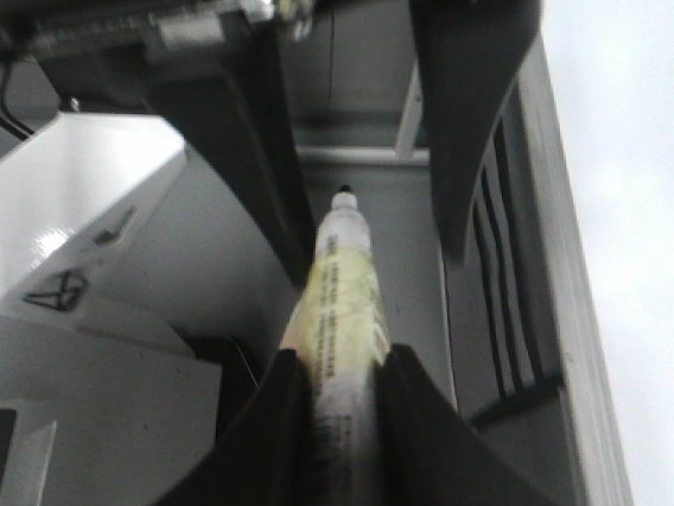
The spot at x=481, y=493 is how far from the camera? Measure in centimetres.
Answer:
6.9 cm
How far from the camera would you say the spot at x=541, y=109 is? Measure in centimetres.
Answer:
33.7 cm
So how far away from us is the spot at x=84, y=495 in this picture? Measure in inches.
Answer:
21.9 in
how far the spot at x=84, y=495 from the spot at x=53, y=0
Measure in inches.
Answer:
21.3 in
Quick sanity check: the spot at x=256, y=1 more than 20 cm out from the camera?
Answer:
No
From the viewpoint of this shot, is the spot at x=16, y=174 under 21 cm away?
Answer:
No
